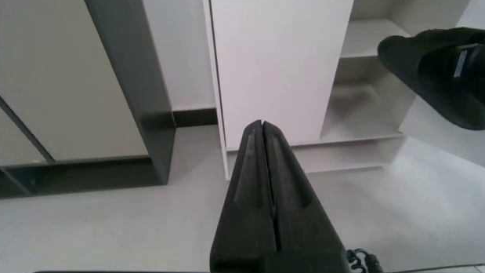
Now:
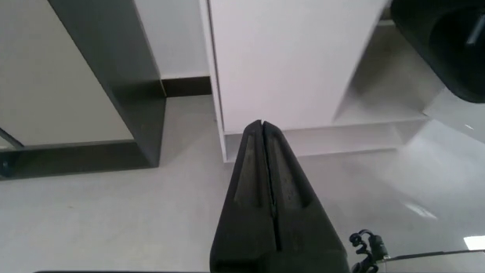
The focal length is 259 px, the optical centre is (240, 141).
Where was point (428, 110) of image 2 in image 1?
[402, 128]
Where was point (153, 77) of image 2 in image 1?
[166, 108]
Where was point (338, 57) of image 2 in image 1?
[316, 80]
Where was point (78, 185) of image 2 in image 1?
[95, 201]
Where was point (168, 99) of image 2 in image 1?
[177, 129]
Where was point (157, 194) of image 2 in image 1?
[165, 208]
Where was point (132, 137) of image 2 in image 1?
[146, 152]
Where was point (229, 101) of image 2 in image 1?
[229, 119]
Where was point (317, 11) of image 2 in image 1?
[295, 44]
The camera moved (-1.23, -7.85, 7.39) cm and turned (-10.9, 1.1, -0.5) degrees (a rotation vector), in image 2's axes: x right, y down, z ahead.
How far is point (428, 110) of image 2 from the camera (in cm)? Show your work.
Same point in image 1: (402, 128)
Lens distortion: small
Without the rotation = (402, 128) rotated by (10.9, -1.1, 0.5) degrees = (400, 79)
Parallax in y = 79 − 110 = -31 px
Pixels from centre = 79 − 141 = -62 px
Depth = (focal length × move down − pixels from centre × move ahead) / parallax = (259 × (-7.85) − (-62) × 7.39) / (-31) = (-2033.15 − (-458.18)) / (-31) = -1574.97 / (-31) = 50.8 cm
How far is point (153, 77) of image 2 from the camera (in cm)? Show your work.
Same point in image 1: (166, 108)
Lens distortion: small
Without the rotation = (166, 108) rotated by (10.9, -1.1, 0.5) degrees = (158, 55)
Parallax in y = 55 − 77 = -22 px
Pixels from centre = 55 − 141 = -86 px
Depth = (focal length × move down − pixels from centre × move ahead) / parallax = (259 × (-7.85) − (-86) × 7.39) / (-22) = (-2033.15 − (-635.54)) / (-22) = -1397.61 / (-22) = 63.5 cm
